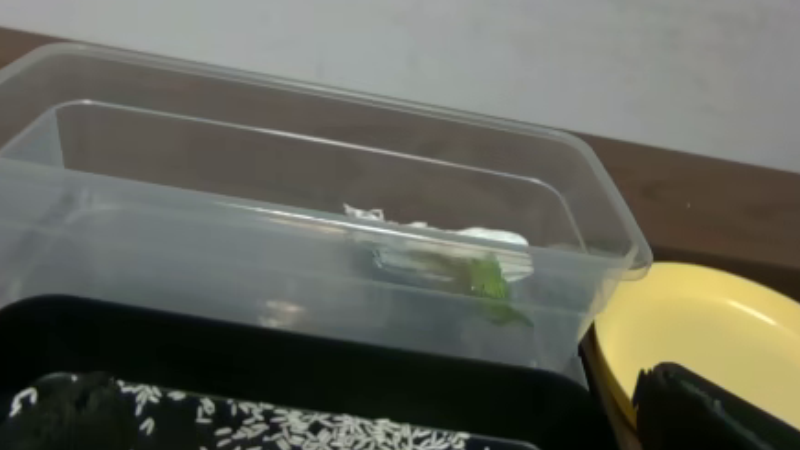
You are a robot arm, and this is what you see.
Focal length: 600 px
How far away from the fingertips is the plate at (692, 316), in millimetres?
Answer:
357 millimetres
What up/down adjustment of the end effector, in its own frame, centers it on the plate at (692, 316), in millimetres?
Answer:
down by 171 millimetres
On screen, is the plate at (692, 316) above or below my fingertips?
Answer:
above
